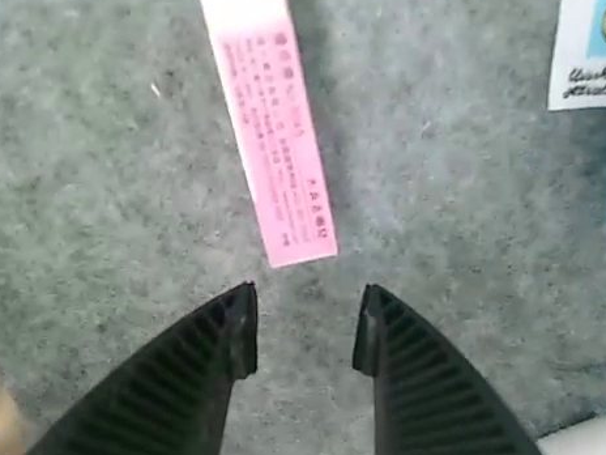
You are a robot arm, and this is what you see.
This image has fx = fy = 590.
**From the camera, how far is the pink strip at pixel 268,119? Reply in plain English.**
From where the picture was taken, the pink strip at pixel 268,119 is about 12.6 centimeters away.

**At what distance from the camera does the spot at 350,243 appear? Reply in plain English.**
Looking through the camera, the spot at 350,243 is about 14.9 centimeters away.

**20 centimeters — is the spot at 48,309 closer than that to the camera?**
yes

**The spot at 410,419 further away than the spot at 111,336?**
no

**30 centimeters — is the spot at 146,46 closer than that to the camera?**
yes

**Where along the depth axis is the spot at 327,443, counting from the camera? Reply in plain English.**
The photo places the spot at 327,443 at a depth of 17.3 centimeters.

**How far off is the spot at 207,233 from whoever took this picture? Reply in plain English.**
The spot at 207,233 has a depth from the camera of 14.5 centimeters.

